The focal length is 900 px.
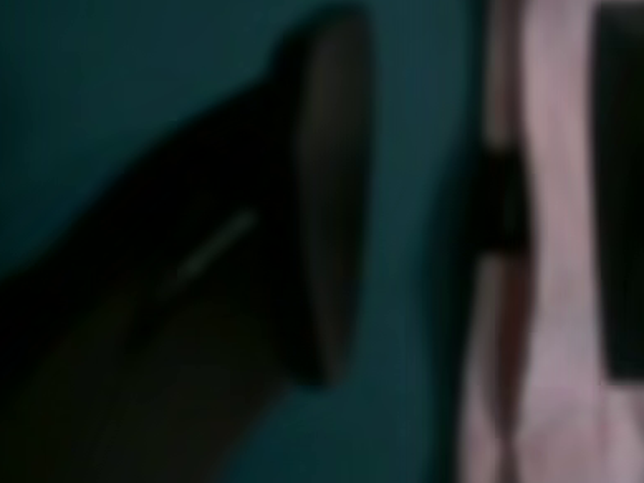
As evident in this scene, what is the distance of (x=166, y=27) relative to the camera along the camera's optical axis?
0.493ft

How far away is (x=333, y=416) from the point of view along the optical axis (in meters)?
0.177

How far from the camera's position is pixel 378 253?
0.552 feet

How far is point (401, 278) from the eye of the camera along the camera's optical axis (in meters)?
0.171

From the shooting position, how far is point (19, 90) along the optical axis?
150 millimetres

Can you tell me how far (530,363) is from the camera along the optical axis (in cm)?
18.1

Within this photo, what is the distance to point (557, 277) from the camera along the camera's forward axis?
17.6cm

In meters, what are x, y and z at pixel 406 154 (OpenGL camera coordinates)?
(0.016, 0.016, -0.164)

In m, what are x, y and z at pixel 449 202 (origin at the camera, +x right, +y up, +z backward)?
(0.024, 0.007, -0.168)

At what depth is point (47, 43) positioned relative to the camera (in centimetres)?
14.8

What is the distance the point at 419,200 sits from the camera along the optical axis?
0.547 feet
